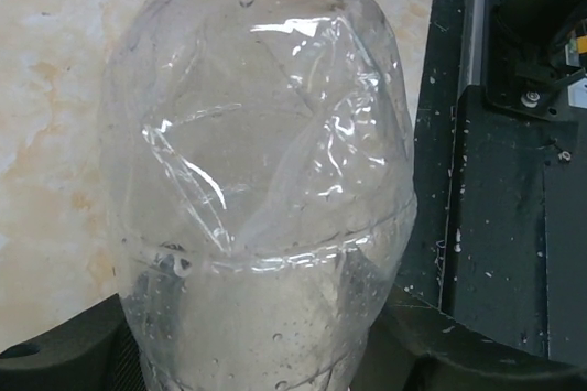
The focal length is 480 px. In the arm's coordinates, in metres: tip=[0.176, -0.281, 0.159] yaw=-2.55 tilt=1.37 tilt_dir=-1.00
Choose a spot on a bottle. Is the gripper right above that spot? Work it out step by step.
Bottle: pixel (259, 136)
Spot straight below the gripper: (240, 352)
Error right in the image ~ -0.008 m (measured in the arm's xy plane; from this camera angle, the point appears right of the landing spot)
Error up in the image ~ -0.013 m (measured in the arm's xy plane; from this camera angle, the point appears above the landing spot)
Image right, in the arm's axes = (cos(yaw), sin(yaw)) = (cos(-2.55), sin(-2.55)) = (-0.830, -0.558)
Image up, in the arm's axes = (-sin(yaw), cos(yaw)) = (0.558, -0.830)
Move = error right * image right + error up * image up = -0.008 * (-0.830, -0.558) + (-0.013) * (0.558, -0.830) = (-0.001, 0.015) m
New position = tip + move = (0.176, -0.281) + (-0.001, 0.015) = (0.175, -0.266) m
Length of the move = sqrt((-0.001)**2 + 0.015**2) = 0.015 m
Lined up (within 0.02 m)? 0.015 < 0.02, so yes
